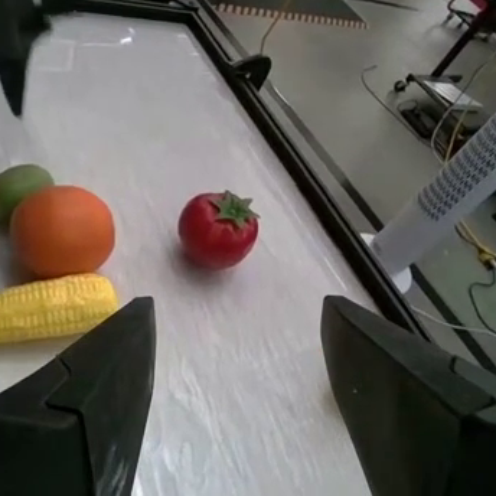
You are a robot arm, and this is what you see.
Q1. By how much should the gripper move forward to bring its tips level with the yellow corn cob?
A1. 18.3 cm

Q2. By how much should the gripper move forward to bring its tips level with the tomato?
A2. 28.3 cm

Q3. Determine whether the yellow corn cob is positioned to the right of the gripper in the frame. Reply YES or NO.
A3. NO

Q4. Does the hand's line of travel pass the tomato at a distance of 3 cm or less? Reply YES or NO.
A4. NO

